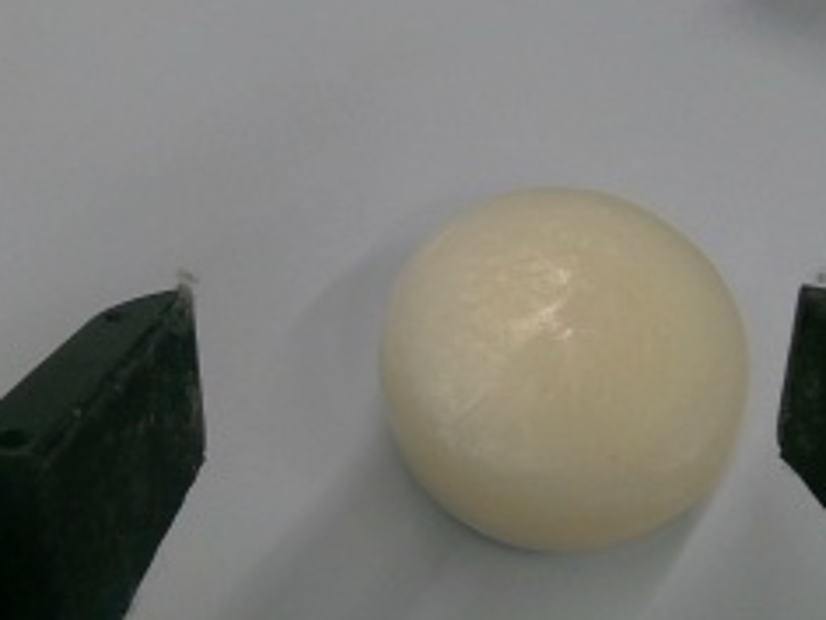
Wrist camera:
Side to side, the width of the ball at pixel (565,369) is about 6.6 centimetres.
